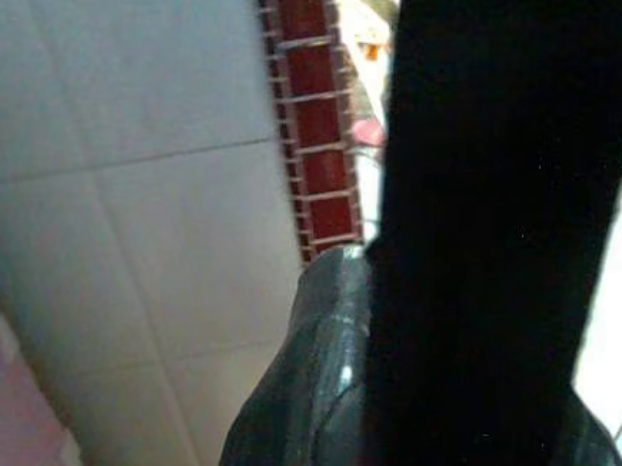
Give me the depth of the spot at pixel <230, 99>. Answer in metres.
0.530 metres
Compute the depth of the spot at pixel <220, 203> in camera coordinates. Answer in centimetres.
57.4 centimetres
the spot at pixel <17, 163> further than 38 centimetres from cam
Yes
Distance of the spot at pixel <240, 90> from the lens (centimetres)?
52.7 centimetres
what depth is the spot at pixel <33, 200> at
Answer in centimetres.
56.5 centimetres
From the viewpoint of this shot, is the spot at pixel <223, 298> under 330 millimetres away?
No
